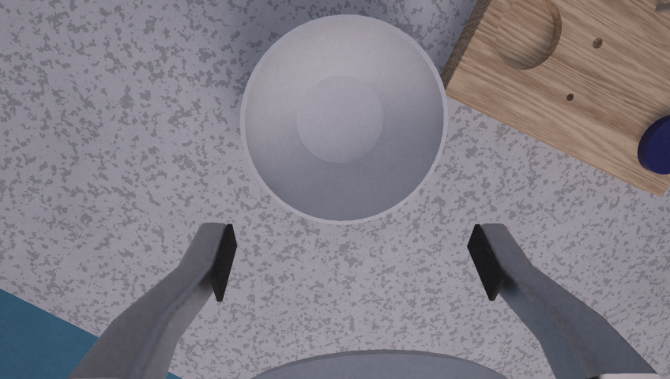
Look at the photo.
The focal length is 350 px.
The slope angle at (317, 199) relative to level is 52°.
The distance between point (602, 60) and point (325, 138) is 182 mm.
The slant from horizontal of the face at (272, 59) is 64°.
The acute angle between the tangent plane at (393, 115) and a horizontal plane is 40°.
